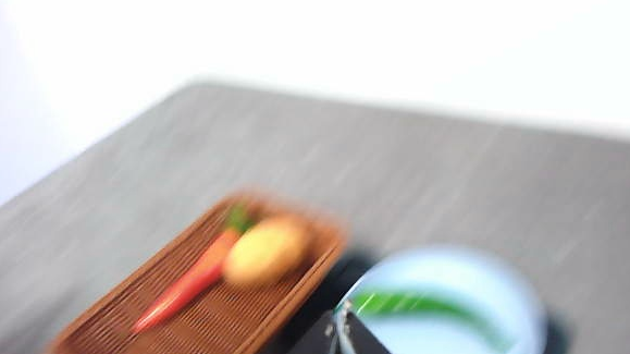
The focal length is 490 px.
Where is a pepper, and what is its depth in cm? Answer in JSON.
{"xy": [207, 269], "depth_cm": 56.2}
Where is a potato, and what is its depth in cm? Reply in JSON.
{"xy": [272, 247], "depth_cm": 53.7}
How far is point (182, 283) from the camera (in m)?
0.553
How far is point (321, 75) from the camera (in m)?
0.897
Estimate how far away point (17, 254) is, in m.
0.703
